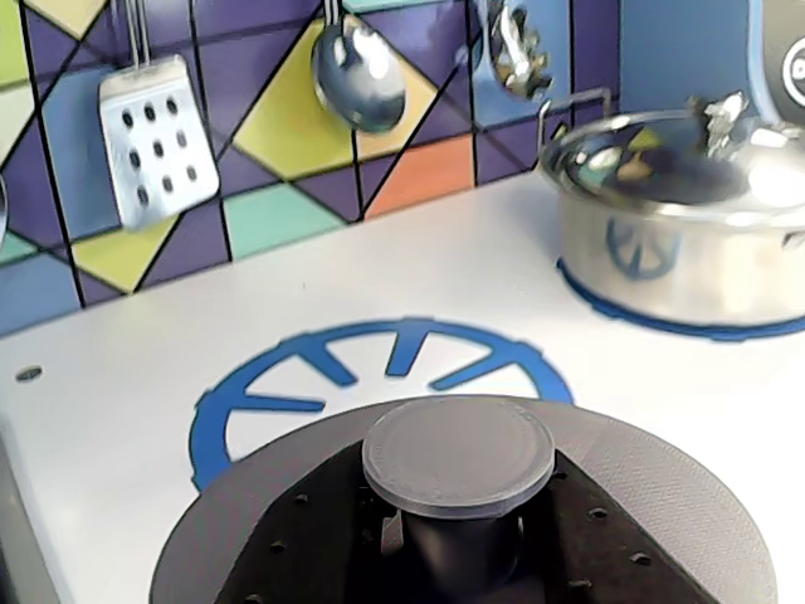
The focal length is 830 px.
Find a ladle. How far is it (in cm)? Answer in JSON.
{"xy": [357, 74], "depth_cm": 31.1}
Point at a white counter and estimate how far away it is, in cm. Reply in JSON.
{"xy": [140, 376], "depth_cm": 24.8}
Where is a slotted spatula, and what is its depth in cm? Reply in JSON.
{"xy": [156, 132], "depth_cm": 27.8}
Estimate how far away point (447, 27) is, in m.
0.35
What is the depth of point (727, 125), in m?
0.25
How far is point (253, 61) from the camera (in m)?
0.30
